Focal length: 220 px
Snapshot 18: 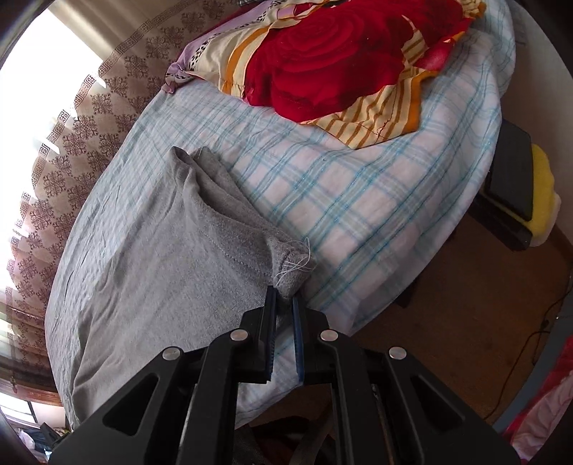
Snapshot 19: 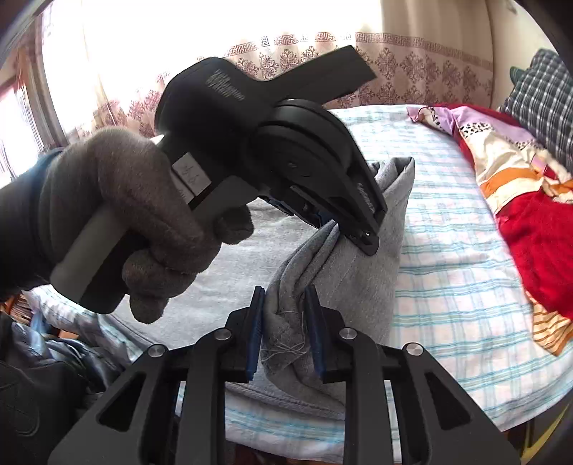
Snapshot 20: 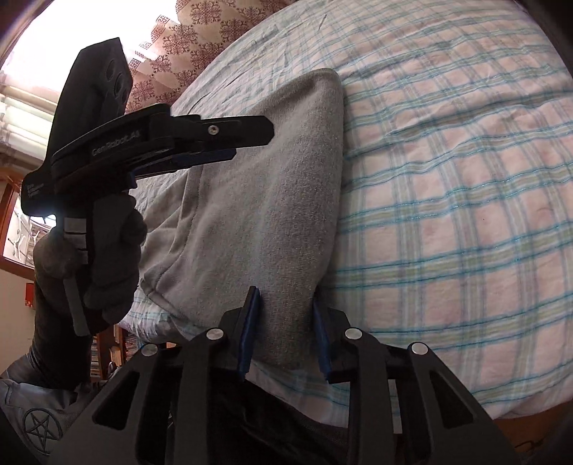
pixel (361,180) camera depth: 144 millimeters
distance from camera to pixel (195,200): 254 millimeters
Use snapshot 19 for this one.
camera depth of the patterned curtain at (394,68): 623 millimeters
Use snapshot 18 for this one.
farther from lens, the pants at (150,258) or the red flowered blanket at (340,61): the pants
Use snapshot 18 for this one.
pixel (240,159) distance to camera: 217 millimeters
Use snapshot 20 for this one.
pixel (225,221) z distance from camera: 200 millimeters
